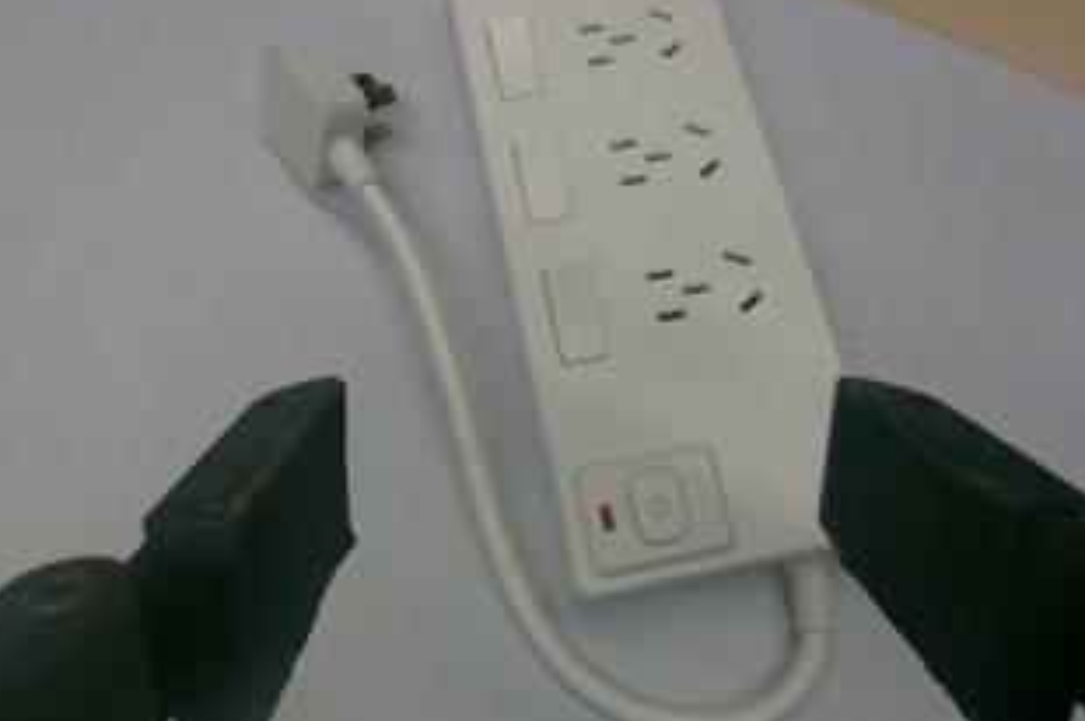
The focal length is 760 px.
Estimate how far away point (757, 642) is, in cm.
21.2
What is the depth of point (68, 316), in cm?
24.3
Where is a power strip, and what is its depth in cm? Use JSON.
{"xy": [680, 355], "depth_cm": 21.1}
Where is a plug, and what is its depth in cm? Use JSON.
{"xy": [320, 99], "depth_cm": 22.3}
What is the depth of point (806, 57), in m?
0.266
